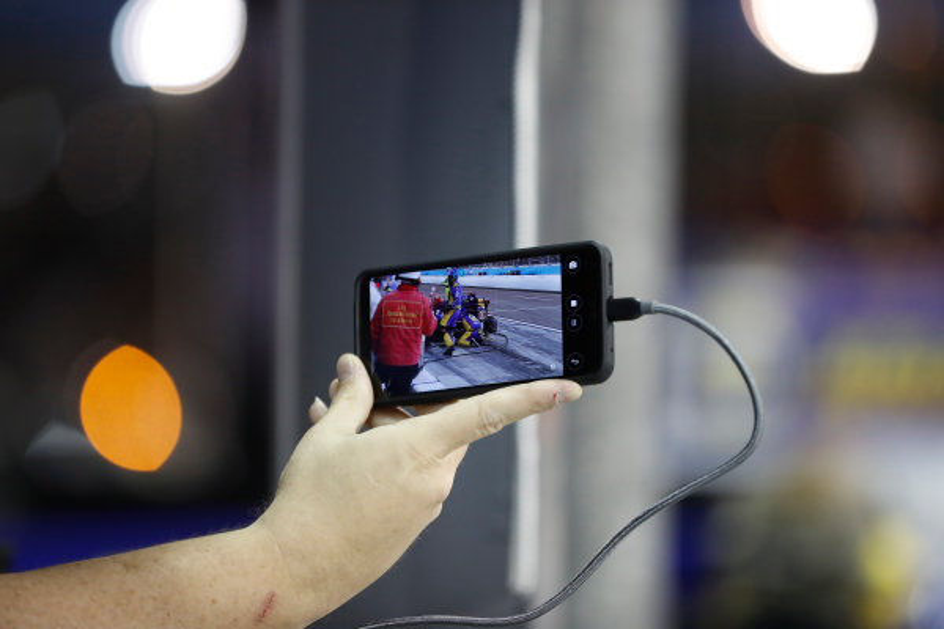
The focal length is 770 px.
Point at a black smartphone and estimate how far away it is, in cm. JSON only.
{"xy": [485, 323], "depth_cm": 46.8}
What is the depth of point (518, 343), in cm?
44.8
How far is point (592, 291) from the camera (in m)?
0.42
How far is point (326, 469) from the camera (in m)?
0.42
